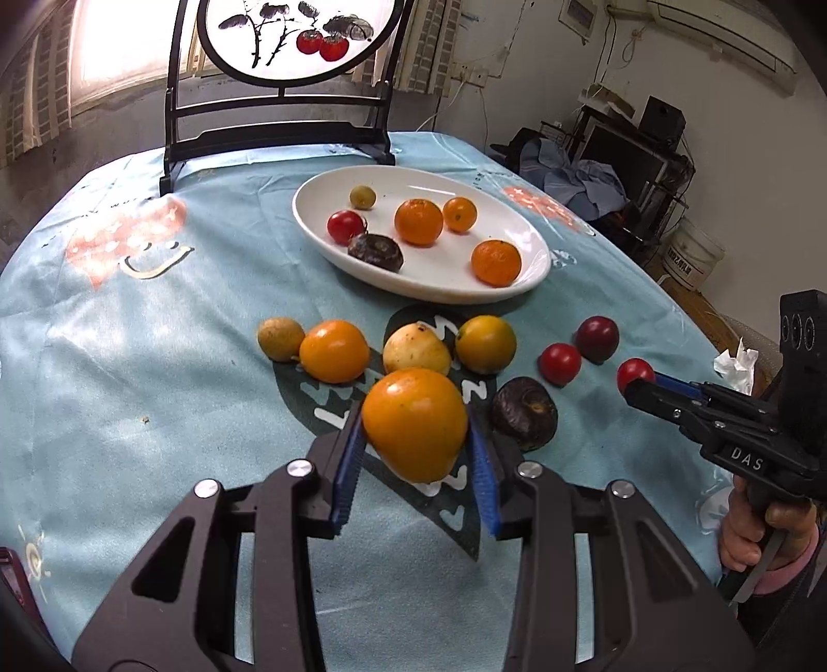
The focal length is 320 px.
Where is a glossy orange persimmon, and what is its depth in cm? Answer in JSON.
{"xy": [414, 429], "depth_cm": 10.3}
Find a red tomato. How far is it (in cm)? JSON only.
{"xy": [634, 371], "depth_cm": 16.4}
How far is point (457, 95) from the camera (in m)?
1.026
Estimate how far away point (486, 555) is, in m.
0.123
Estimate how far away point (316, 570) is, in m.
0.105
